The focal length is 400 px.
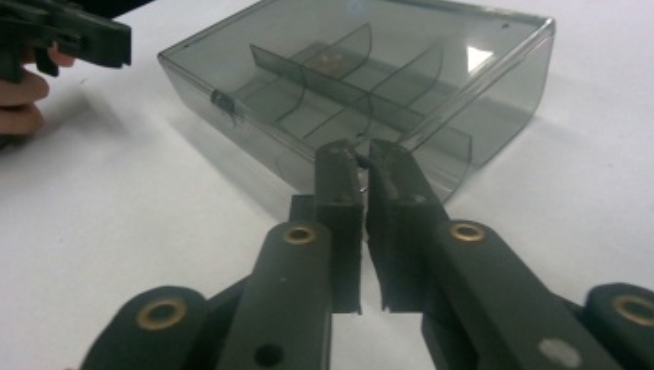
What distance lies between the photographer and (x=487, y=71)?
152 mm

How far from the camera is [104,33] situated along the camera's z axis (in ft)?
0.763

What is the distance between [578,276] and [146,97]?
31.1cm

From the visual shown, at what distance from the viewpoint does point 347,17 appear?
270 millimetres

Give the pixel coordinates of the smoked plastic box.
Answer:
[481, 55]

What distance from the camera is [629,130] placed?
0.589 feet

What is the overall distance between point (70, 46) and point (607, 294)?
0.283 m

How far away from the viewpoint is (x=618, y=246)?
14.3 centimetres

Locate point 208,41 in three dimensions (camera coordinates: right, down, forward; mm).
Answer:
(-76, -93, 253)

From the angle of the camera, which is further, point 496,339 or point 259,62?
point 259,62

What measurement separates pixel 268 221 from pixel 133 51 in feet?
0.990

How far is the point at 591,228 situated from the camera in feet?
0.492

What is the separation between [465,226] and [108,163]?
0.254m

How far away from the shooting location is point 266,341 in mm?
48

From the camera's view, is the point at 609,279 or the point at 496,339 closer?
the point at 496,339

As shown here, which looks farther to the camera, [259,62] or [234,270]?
[259,62]

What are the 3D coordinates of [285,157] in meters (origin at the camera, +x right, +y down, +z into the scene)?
(-0.017, -0.011, 0.165)

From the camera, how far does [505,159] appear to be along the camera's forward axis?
185 millimetres
